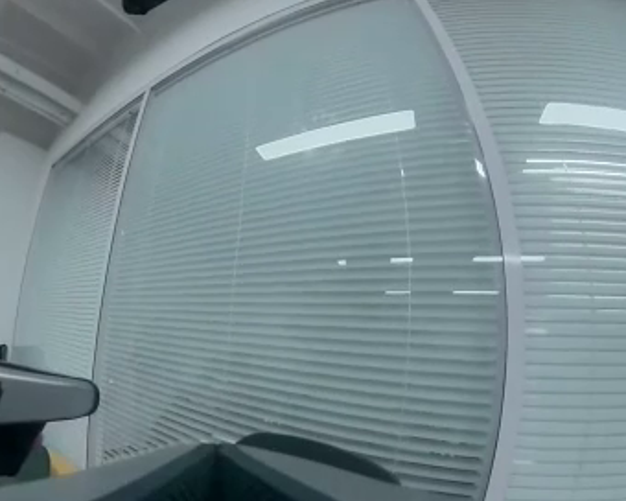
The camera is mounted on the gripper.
The surface at (109, 450) is how far from the camera?
Answer:
Somewhere near 54.7 centimetres.
The surface at (30, 223) — depth?
Answer:
I'd estimate 127.7 centimetres.
What is the depth value of the surface at (104, 433)?
Answer:
Its depth is about 57.2 centimetres.
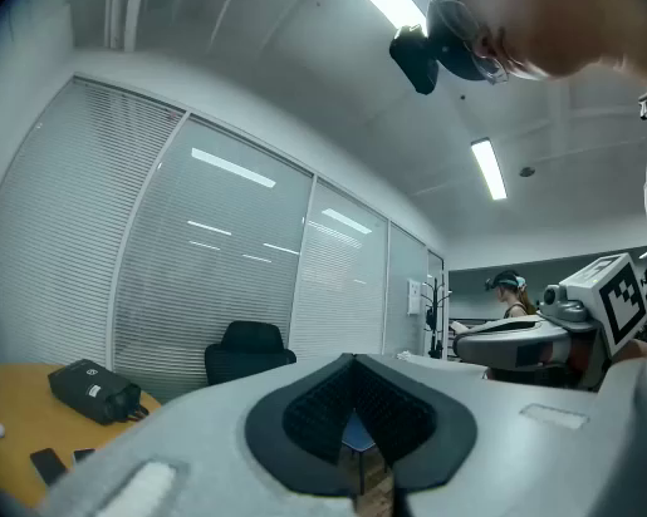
The surface at (201, 303) is how far from the camera?
Answer:
Somewhere near 100.1 centimetres.
The surface at (373, 208) — depth?
Answer:
I'd estimate 197.4 centimetres.
What is the depth value of the surface at (300, 346)?
Answer:
Its depth is about 130.0 centimetres.
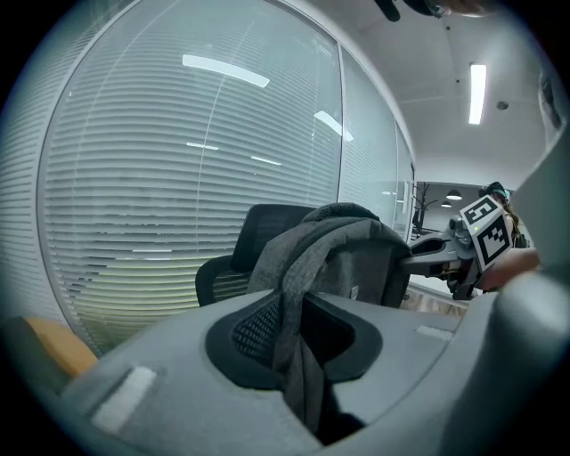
The surface at (249, 182) is how far from the camera?
Answer:
Somewhere near 36.4 centimetres.
The surface at (232, 110) — depth?
Answer:
I'd estimate 29.4 centimetres.
What is the depth value of the surface at (390, 176)?
Answer:
Its depth is about 100.0 centimetres.
